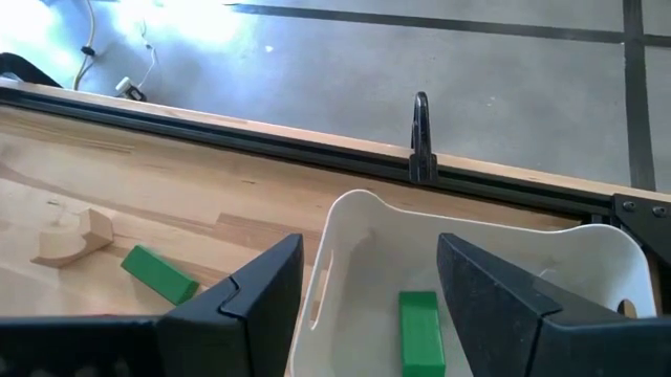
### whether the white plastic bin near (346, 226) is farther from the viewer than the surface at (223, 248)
nope

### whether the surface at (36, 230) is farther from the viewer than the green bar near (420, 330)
yep

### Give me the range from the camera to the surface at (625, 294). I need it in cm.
It's 21 cm away.

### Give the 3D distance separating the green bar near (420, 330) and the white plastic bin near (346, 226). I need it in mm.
Best guess: 97 mm.

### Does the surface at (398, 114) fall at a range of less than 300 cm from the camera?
yep

